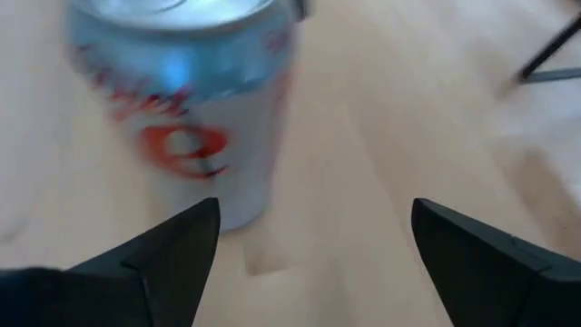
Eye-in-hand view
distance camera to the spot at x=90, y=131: 19 centimeters
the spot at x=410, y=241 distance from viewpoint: 17 centimeters
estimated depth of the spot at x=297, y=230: 17 centimeters
